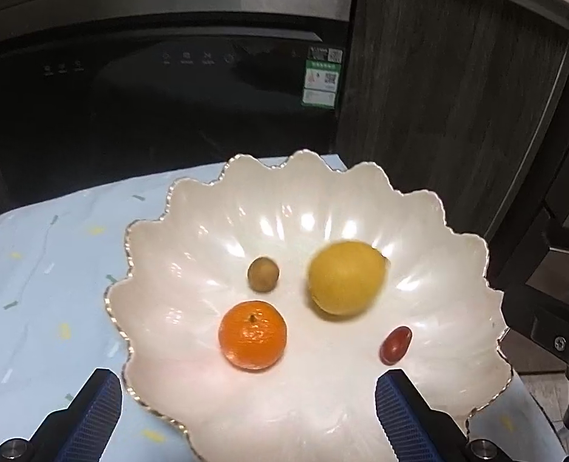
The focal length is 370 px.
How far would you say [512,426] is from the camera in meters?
0.226

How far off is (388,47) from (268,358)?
15.44 inches

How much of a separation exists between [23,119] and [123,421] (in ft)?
1.699

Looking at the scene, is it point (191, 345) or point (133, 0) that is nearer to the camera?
point (191, 345)

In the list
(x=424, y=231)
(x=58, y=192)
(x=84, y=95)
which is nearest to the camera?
(x=424, y=231)

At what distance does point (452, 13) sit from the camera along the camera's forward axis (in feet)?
1.229

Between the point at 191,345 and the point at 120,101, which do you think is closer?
the point at 191,345

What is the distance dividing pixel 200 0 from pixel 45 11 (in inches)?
8.62

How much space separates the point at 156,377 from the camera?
0.651 feet

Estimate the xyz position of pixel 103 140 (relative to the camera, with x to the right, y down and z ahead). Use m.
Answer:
(-0.276, -0.147, 0.521)

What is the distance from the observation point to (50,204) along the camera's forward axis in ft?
1.185

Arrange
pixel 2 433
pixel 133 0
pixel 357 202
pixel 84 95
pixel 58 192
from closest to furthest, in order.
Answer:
1. pixel 2 433
2. pixel 357 202
3. pixel 133 0
4. pixel 84 95
5. pixel 58 192

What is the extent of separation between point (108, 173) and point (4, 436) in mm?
463

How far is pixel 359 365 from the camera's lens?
258mm

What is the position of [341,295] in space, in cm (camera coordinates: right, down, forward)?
(4.1, 4.6, 26.5)

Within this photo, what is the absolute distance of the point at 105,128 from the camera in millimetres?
505

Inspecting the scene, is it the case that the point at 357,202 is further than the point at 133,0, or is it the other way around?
the point at 133,0

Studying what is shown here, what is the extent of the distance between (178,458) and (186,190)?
20.5 cm

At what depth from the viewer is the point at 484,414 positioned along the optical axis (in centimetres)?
23.5

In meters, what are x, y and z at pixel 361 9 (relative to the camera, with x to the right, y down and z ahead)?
(0.097, -0.269, 0.389)

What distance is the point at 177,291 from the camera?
26.9 centimetres

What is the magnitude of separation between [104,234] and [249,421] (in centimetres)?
23.1

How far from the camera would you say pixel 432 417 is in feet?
0.270
